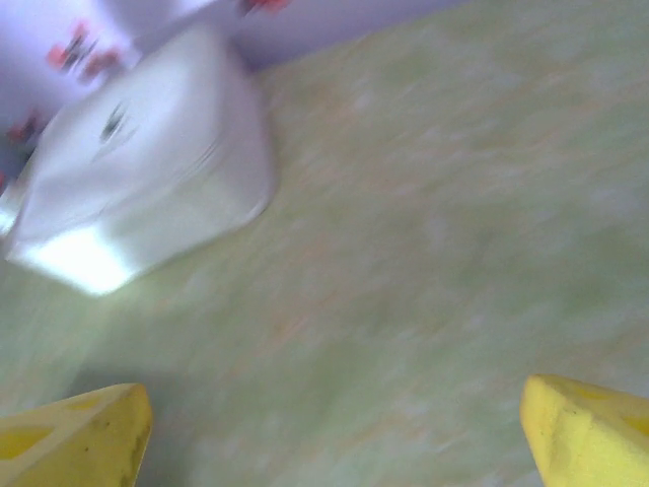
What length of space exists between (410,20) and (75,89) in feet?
1.715

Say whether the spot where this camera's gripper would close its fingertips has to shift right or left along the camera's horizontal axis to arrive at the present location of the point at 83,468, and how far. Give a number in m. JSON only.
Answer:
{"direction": "left", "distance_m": 0.046}

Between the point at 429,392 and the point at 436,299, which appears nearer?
the point at 429,392

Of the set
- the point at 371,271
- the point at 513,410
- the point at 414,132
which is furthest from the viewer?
the point at 414,132

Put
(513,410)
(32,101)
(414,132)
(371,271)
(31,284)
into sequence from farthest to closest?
(32,101), (31,284), (414,132), (371,271), (513,410)

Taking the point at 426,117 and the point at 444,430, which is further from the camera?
the point at 426,117

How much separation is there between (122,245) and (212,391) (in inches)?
6.54

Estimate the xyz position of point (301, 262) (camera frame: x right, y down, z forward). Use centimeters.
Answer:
(-2.2, 1.6, 34.3)

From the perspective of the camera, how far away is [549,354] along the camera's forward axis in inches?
9.22

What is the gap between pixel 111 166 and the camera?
0.375 metres

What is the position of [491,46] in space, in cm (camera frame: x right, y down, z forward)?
(15.8, -19.0, 37.6)

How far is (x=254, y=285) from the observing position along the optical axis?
35.3 cm

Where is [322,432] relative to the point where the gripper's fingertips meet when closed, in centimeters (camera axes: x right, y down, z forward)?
(-0.5, 9.1, 17.3)

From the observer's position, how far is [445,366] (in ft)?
0.836

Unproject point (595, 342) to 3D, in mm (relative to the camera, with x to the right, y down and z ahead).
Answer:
(156, 57, 228)

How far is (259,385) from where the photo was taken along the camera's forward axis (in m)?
0.303

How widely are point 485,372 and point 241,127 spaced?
0.947 feet

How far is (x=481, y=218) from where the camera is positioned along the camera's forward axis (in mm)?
295

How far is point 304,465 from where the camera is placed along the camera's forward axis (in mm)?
261

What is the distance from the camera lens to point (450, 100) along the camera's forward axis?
0.364m

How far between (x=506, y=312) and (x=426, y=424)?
8.8 centimetres

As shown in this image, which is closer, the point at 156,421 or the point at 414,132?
the point at 156,421

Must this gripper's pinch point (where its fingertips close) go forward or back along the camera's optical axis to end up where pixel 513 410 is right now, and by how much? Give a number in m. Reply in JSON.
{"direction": "forward", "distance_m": 0.136}

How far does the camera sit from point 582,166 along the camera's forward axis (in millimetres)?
282

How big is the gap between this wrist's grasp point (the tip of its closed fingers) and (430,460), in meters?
0.178

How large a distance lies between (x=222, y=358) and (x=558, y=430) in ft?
0.944

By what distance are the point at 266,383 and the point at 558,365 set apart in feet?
0.653
